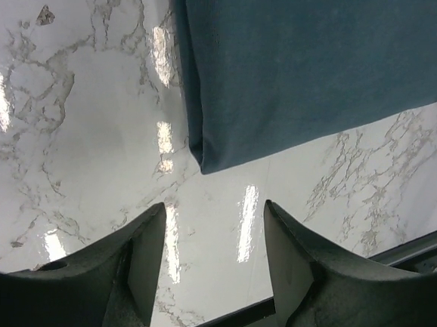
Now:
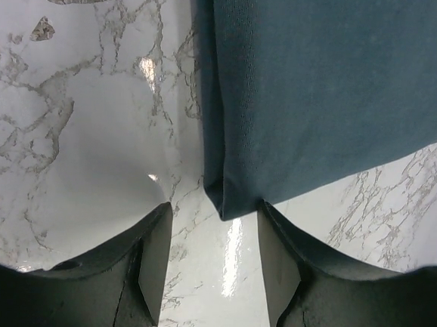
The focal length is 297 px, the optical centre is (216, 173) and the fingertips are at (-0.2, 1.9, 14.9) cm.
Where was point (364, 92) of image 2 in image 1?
[330, 61]
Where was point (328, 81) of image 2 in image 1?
[293, 53]
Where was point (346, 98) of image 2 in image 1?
[312, 67]
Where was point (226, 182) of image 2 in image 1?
[204, 142]
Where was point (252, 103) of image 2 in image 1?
[220, 74]
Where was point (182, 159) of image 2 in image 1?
[169, 122]
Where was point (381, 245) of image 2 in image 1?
[367, 204]
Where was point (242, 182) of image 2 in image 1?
[216, 141]
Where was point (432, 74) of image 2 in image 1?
[404, 43]
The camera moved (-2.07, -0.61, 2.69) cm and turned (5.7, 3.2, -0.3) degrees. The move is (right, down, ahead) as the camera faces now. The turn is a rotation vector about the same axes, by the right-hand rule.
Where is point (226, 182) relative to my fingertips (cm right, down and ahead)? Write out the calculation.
Same point in image 1: (204, 142)
Lens distortion: small
Without the rotation = (204, 142) rotated by (-5.7, -3.2, 0.3) degrees = (188, 171)
Shift in x = 188 − 226 = -38 px
Pixels from centre = 188 − 216 = -28 px
Depth = (focal length × move right − pixels from centre × move ahead) / shift = (297 × (-2.07) − (-28) × 2.69) / (-38) = (-614.79 − (-75.32)) / (-38) = -539.47 / (-38) = 14.2 cm
Right of the camera = (x − centre x) × depth / focal length = (226 − 216) × 14.2 / 297 = 0.5 cm
Down from the camera = (y − centre y) × depth / focal length = (182 − 173) × 14.2 / 297 = 0.4 cm
Offset = (right, down, depth) − fingertips = (0.5, 0.4, 14.2) − (-0.2, 1.9, 14.9) = (0.7, -1.5, -0.7) cm
If I closed now, would that point be between the fingertips? maybe
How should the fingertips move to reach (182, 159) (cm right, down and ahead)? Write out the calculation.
Same point in image 1: (169, 122)
Lens distortion: small
Without the rotation = (169, 122) rotated by (-5.7, -3.2, 0.3) degrees = (153, 151)
Shift in x = 153 − 182 = -29 px
Pixels from centre = 153 − 216 = -63 px
Depth = (focal length × move right − pixels from centre × move ahead) / shift = (297 × (-2.07) − (-63) × 2.69) / (-29) = (-614.79 − (-169.47)) / (-29) = -445.32 / (-29) = 15.4 cm
Right of the camera = (x − centre x) × depth / focal length = (182 − 216) × 15.4 / 297 = -1.8 cm
Down from the camera = (y − centre y) × depth / focal length = (159 − 173) × 15.4 / 297 = -0.7 cm
Offset = (right, down, depth) − fingertips = (-1.8, -0.7, 15.4) − (-0.2, 1.9, 14.9) = (-1.6, -2.6, 0.5) cm
If I closed now, would that point be between the fingertips? no
